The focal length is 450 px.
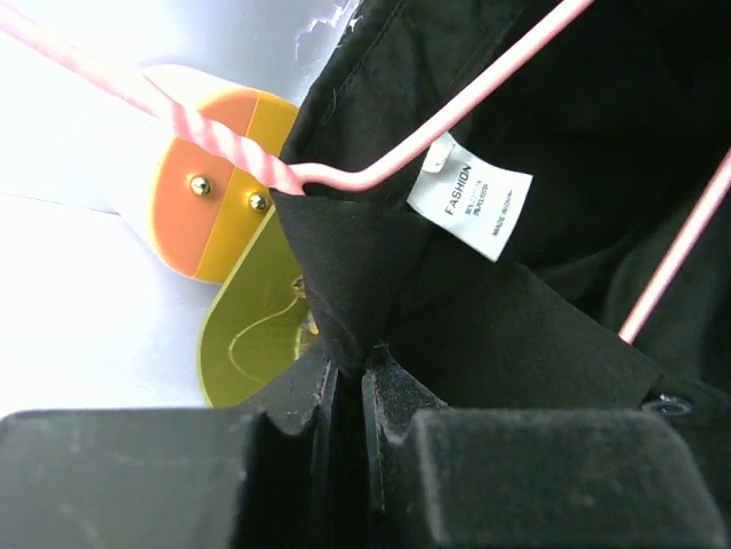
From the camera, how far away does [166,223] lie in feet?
1.514

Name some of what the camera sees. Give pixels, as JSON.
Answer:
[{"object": "neck label", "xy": [471, 198]}]

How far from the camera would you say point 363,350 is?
10.6 centimetres

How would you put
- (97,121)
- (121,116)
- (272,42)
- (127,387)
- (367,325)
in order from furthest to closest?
1. (272,42)
2. (97,121)
3. (121,116)
4. (127,387)
5. (367,325)

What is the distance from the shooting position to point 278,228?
0.467 m

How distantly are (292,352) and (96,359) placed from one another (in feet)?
0.777

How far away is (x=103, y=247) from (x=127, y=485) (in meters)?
0.637

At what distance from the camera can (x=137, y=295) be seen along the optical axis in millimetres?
554

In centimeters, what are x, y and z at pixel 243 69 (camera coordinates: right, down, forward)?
(-15.8, -29.0, 61.9)

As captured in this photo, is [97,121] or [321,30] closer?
[97,121]

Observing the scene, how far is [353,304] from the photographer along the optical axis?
10.4 cm

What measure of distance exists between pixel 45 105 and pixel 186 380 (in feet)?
1.178

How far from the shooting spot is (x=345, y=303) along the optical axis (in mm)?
103

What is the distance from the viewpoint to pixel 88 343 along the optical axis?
46.1 centimetres

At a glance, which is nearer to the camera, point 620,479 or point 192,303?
point 620,479

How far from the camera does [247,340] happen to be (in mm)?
552

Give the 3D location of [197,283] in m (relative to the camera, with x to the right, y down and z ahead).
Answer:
(-0.229, 0.008, 0.640)

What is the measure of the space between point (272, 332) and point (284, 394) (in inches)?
19.76
